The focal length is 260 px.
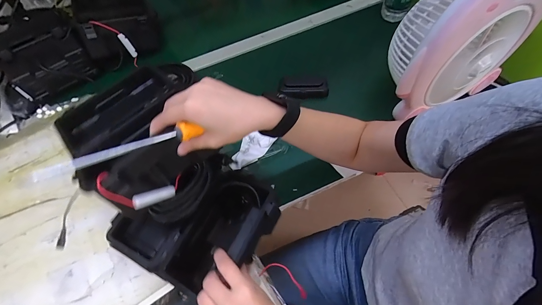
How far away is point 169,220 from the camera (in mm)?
382

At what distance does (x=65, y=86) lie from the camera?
0.644 m

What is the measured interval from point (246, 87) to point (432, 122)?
18.79 inches

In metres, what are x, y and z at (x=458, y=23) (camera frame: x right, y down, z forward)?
(0.248, -0.171, 0.350)

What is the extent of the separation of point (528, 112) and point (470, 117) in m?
0.044

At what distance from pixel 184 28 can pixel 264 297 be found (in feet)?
3.419

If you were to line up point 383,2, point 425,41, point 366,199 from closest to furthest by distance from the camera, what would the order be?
point 425,41
point 383,2
point 366,199

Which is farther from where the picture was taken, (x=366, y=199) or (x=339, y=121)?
(x=366, y=199)

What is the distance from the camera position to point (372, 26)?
692 millimetres

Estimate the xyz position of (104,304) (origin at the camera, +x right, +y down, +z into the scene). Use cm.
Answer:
(-25.8, 23.6, 41.1)

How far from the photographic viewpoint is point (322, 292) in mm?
554

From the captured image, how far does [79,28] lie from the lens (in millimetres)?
574

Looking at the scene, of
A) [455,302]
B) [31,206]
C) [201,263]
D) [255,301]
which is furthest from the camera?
[31,206]

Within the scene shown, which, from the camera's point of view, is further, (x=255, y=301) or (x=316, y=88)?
(x=316, y=88)

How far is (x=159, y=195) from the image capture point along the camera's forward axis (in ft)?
1.145

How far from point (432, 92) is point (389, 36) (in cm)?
33.2

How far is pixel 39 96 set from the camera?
62.3 cm

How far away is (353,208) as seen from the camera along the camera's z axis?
1.142 metres

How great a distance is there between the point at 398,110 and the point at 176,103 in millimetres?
401

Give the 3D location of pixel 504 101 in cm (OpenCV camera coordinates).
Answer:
(19.7, -4.3, 22.3)

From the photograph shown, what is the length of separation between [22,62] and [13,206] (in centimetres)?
31.3

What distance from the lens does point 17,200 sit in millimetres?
497

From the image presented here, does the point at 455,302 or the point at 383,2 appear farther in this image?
the point at 383,2
